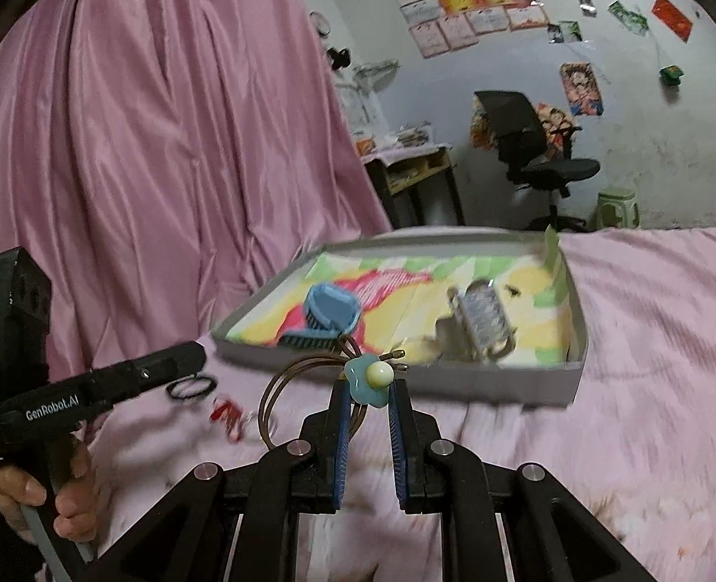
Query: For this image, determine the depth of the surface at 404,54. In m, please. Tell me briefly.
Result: About 1.580 m.
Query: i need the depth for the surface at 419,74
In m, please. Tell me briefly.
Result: About 1.622 m from the camera.
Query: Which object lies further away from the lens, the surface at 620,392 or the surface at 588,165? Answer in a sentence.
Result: The farther one is the surface at 588,165.
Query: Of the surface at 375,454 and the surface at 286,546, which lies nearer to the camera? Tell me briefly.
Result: The surface at 286,546, it seems.
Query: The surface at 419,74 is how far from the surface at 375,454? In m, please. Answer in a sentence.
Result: That's roughly 2.167 m.
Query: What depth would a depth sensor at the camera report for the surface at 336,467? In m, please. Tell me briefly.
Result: Estimated at 0.068 m.
